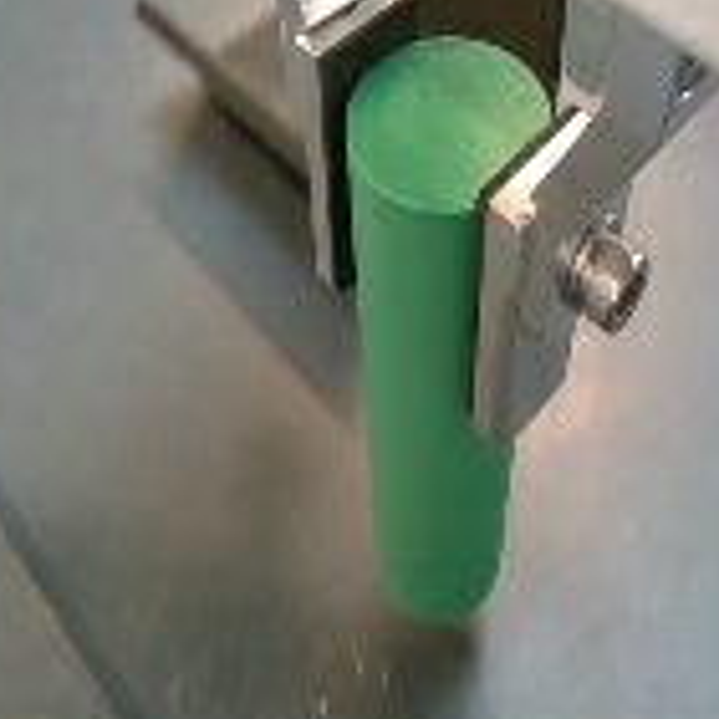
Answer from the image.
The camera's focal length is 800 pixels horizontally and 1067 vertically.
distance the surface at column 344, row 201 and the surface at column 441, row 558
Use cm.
6.7
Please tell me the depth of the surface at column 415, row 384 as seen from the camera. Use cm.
14.8
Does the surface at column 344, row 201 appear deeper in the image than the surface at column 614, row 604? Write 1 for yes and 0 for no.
0
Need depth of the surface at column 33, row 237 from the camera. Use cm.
30.4
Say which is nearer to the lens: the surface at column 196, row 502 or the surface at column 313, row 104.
surface at column 313, row 104
